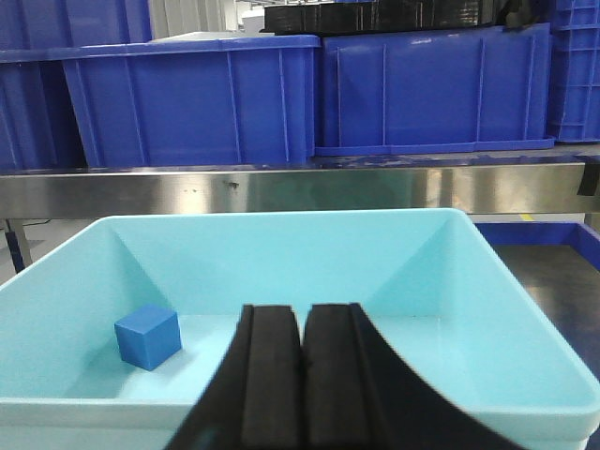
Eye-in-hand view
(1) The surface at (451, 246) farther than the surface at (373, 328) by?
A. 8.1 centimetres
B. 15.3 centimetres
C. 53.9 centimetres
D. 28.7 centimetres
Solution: D.
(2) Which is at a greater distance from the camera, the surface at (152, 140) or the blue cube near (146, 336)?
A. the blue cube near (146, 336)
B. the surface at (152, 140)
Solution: B.
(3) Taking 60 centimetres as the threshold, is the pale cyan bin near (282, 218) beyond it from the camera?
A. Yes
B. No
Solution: B.
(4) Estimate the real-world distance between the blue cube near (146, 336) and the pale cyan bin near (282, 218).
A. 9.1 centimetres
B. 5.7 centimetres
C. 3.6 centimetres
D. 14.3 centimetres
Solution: D.
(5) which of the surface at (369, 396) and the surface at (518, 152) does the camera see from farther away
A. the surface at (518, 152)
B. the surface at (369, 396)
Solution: A.
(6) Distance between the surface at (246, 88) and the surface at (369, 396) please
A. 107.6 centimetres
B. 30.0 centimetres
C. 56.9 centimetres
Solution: C.
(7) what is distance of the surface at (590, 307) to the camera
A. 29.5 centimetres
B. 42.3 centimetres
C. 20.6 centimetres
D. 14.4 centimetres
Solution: B.
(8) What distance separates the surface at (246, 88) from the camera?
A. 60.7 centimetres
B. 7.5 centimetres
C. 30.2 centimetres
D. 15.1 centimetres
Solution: A.
